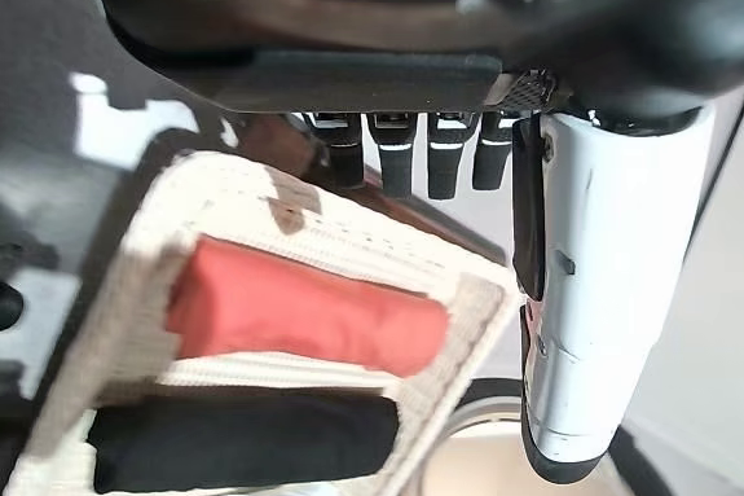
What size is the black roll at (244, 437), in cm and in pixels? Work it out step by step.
True span ≈ 23.2 cm
Edges: (92, 446), (397, 429)
Span in the image = sqrt((397 - 92)^2 + (446 - 429)^2) = 305 px
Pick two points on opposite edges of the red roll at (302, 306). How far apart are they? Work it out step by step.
True span ≈ 21.7 cm
Edges: (173, 296), (447, 319)
Span in the image = sqrt((447 - 173)^2 + (319 - 296)^2) = 275 px
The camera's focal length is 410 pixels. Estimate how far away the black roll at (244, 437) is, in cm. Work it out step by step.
Distance = focal length * true span / span in the image = 410 * 23.2 / 305 = 31.2 cm
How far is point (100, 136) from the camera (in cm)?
48.6
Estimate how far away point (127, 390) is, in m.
0.261
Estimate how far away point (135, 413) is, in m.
0.264
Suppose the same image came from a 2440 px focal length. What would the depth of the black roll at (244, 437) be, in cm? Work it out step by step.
Distance = focal length * true span / span in the image = 2440 * 23.2 / 305 = 185.6 cm
